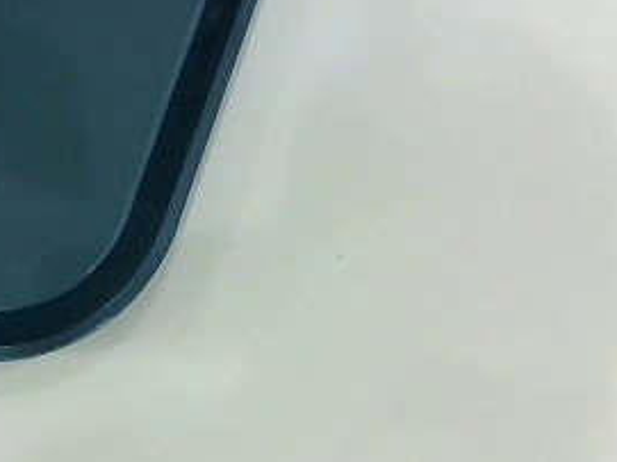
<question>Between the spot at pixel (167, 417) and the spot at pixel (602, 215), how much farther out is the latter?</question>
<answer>~6.0 centimeters</answer>
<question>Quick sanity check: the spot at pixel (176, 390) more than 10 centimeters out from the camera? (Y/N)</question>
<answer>Y</answer>
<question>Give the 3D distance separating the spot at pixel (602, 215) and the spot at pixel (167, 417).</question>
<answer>~18.8 centimeters</answer>
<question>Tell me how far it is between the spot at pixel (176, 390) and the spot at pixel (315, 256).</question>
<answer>~6.5 centimeters</answer>
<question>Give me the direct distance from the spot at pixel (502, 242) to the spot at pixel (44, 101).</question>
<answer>~17.1 centimeters</answer>
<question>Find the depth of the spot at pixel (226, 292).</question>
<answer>~26.8 centimeters</answer>
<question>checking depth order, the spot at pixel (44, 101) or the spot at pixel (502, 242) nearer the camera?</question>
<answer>the spot at pixel (44, 101)</answer>
